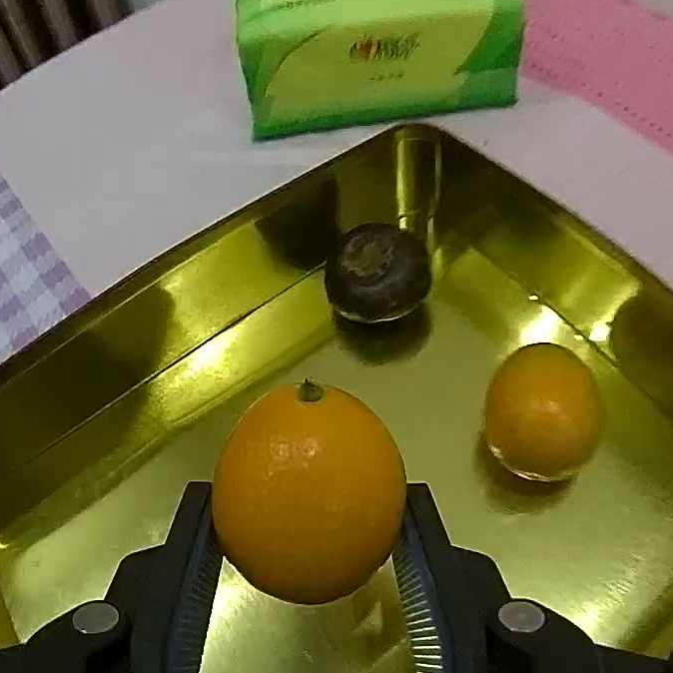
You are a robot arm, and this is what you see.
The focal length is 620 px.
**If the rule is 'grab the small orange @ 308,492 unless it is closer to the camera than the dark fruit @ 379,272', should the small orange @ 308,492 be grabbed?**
no

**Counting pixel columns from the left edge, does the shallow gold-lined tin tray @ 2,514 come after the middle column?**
no

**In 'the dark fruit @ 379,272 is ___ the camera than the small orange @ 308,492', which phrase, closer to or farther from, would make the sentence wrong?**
closer to

